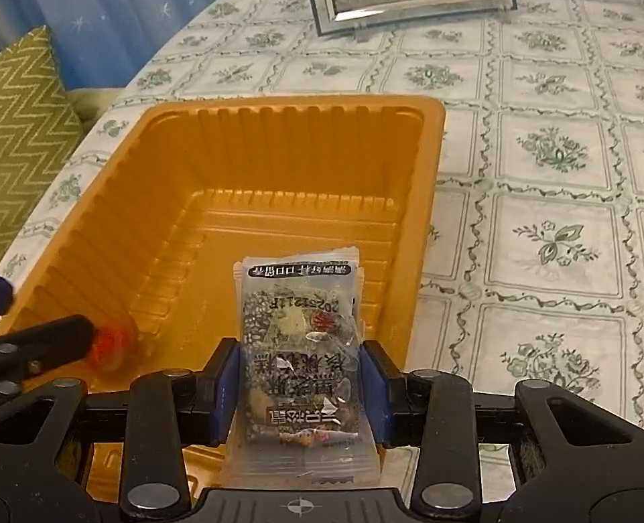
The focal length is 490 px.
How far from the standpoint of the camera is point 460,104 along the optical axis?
0.381 metres

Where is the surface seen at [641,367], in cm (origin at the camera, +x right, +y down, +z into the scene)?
(16.8, 5.8, 22.0)

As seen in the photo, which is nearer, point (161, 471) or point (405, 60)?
point (161, 471)

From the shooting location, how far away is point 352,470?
122 millimetres

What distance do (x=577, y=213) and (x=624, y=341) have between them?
95mm

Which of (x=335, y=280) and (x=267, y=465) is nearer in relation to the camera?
(x=267, y=465)

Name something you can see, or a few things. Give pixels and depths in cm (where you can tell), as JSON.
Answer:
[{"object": "clear snack packet", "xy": [301, 351]}, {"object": "tray", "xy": [301, 110], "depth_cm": 31.1}, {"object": "candy", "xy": [114, 345], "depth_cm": 26.2}]

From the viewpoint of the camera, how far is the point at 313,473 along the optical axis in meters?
0.122

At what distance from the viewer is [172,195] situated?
35.7cm

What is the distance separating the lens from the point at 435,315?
27.1cm

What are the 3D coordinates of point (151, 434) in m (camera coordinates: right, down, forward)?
(-0.026, 0.027, 0.072)

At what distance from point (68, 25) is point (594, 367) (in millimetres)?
1193

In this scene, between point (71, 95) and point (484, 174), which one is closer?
point (484, 174)

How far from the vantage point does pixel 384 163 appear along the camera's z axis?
1.039 ft

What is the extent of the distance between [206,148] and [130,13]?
2.614ft

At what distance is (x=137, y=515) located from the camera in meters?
0.054

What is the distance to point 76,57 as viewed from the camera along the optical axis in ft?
3.378

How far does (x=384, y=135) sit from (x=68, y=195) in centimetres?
28.6
